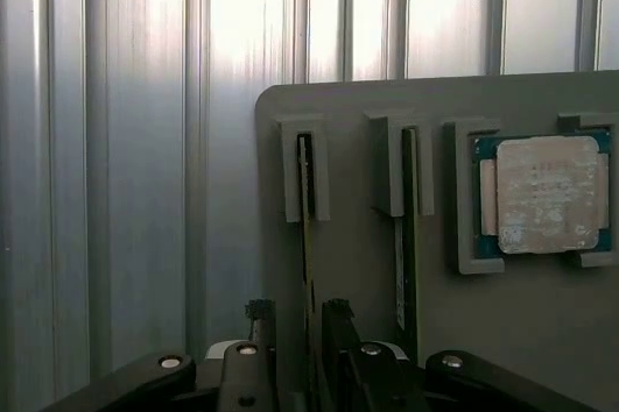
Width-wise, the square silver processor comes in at 3.9 cm.
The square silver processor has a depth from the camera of 16.8 cm.
